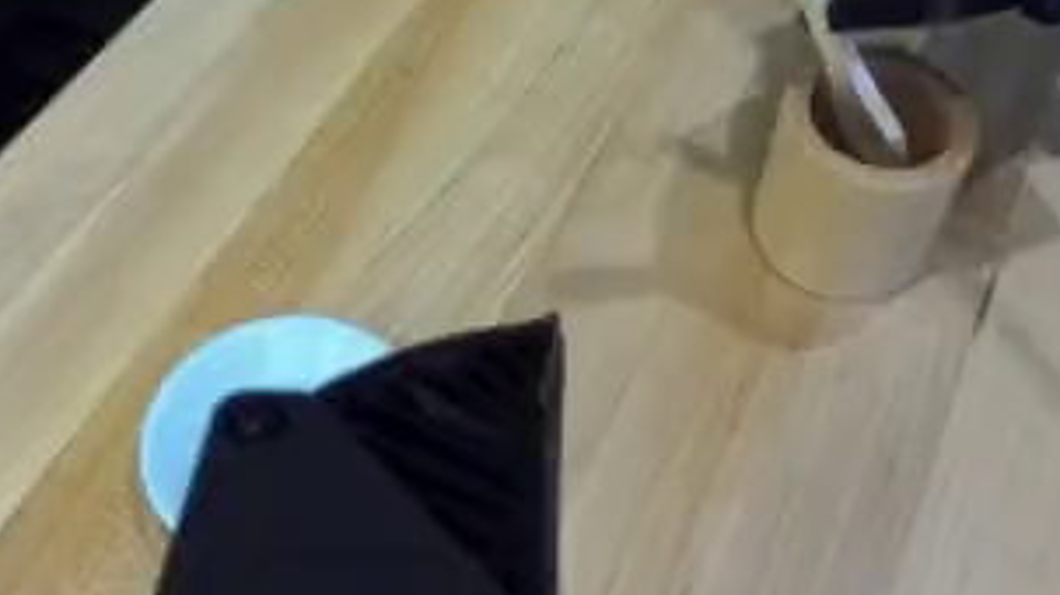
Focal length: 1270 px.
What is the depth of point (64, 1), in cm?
123.9
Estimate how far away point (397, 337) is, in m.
0.40
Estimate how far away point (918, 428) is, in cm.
38.4
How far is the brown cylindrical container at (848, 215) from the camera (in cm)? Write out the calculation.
Real size ~ 5.5 cm
Edge pixels: (774, 137), (944, 210)
Size in pixels = sqrt((944 - 774)**2 + (210 - 137)**2) = 185 px
Distance = focal length * real size / size in pixels = 1270 * 5.5 / 185 = 37.8 cm
